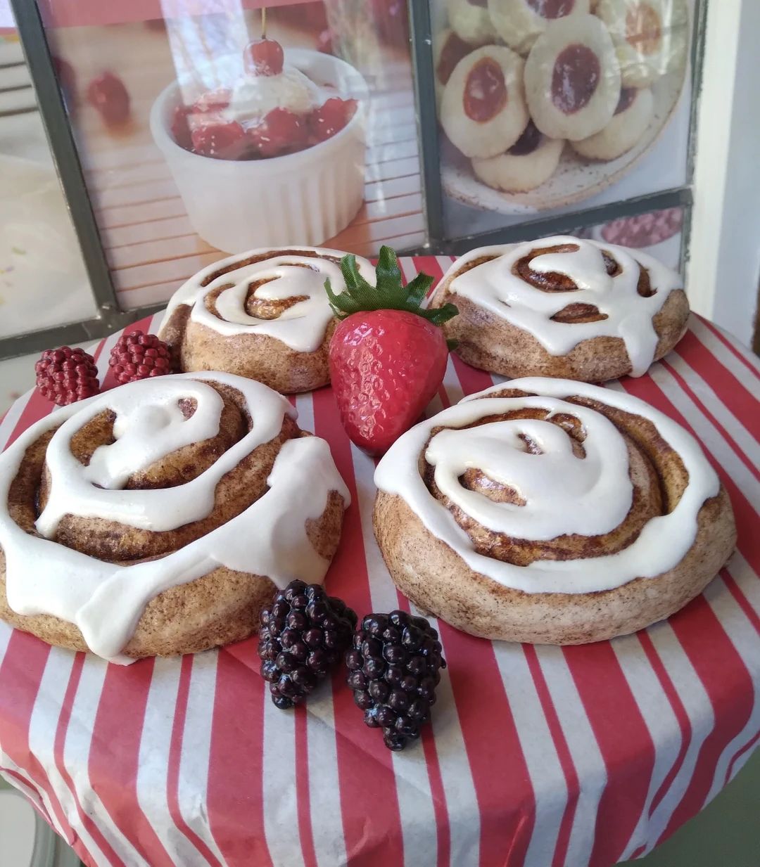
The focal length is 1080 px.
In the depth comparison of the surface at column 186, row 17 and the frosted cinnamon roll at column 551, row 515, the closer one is the frosted cinnamon roll at column 551, row 515.
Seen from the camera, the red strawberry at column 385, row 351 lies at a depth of 32.5 cm.
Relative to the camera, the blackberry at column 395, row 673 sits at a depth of 26.3 cm.
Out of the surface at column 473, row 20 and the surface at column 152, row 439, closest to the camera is the surface at column 152, row 439.
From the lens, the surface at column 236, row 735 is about 27.1 cm away.
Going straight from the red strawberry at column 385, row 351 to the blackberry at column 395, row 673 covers 10.4 cm.
